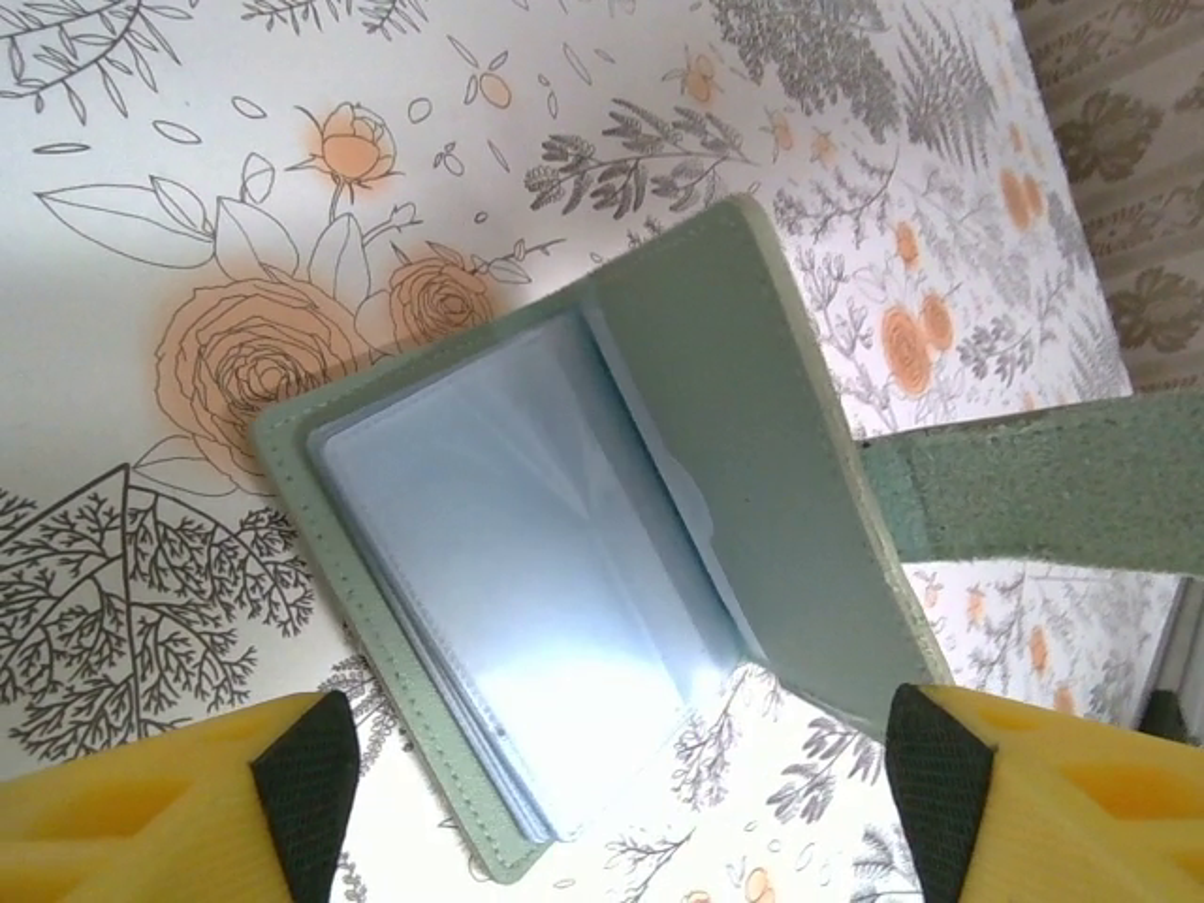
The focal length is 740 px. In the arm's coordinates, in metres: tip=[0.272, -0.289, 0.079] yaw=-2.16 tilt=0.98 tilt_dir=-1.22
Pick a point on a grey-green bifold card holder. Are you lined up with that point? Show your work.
Grey-green bifold card holder: at (604, 497)
Where the gripper would land if it went straight down: (407, 705)
Gap right in the picture ≈ 0.034 m
Gap up in the picture ≈ 0.042 m
Picture right, in the arm's axes = (cos(yaw), sin(yaw)) = (cos(-2.16), sin(-2.16)) = (-0.556, -0.831)
Picture up, in the arm's axes = (-sin(yaw), cos(yaw)) = (0.831, -0.556)
Move = gap right × picture right + gap up × picture up = 0.034 × (-0.556, -0.831) + 0.042 × (0.831, -0.556) = (0.016, -0.052) m
Target = tip + move = (0.272, -0.289) + (0.016, -0.052) = (0.288, -0.341) m
Distance to move = √(0.016² + (-0.052)²) = 0.054 m
Lined up (within 0.02 m)? 0.054 ≥ 0.02, so no
